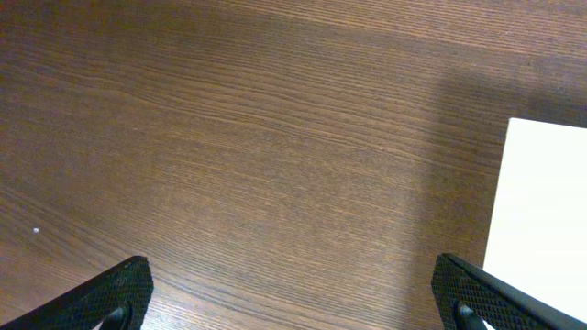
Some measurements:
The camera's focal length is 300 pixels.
From the viewpoint of this shot, is pixel (548, 178) under 0.4 m away? True or false?
true
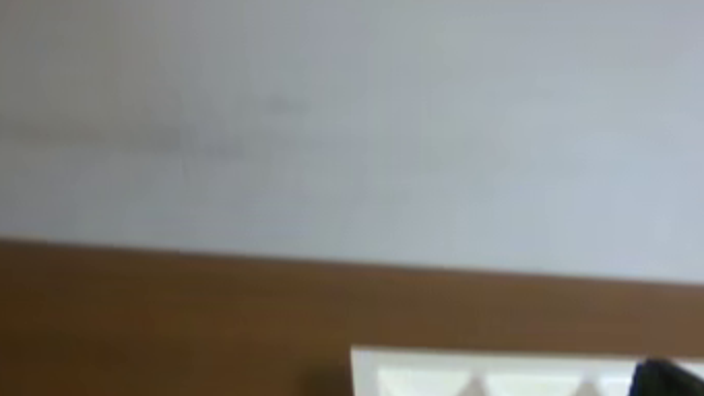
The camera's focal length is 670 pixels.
From the viewpoint of this shot, is pixel (325, 194) under 0.35 m away? True or false?
false
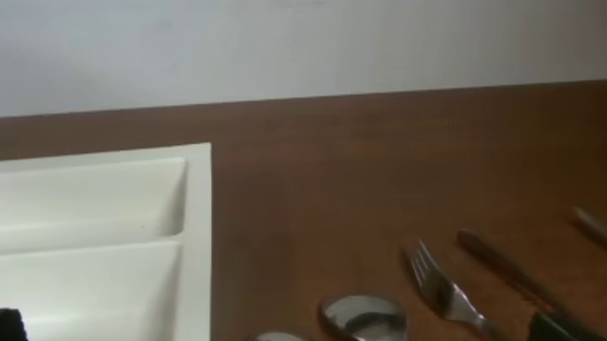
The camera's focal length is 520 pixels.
From the viewpoint of this shot, is pixel (188, 72) under 0.5 m away? True or false?
false
